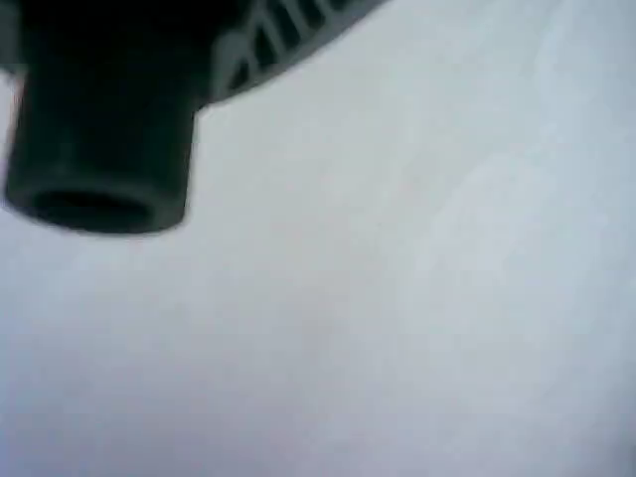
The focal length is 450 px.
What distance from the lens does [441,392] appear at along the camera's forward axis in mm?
247

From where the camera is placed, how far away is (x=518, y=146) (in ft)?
0.79

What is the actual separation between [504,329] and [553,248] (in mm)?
50

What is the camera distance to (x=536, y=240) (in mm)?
242

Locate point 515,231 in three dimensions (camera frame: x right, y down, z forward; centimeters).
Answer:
(10.8, 0.0, 24.2)

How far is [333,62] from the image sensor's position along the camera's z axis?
0.790 ft

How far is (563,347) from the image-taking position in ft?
0.80

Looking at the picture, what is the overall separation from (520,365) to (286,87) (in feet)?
0.64

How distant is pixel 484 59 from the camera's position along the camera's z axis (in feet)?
0.78

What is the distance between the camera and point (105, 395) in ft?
0.83

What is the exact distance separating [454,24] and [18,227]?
261 mm

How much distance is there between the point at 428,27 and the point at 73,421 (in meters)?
0.29

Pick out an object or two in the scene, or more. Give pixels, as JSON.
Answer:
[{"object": "black sleeve", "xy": [100, 130]}]

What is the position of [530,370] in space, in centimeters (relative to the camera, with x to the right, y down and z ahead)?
(11.8, 7.5, 24.5)

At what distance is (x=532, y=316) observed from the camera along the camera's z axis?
0.800 feet
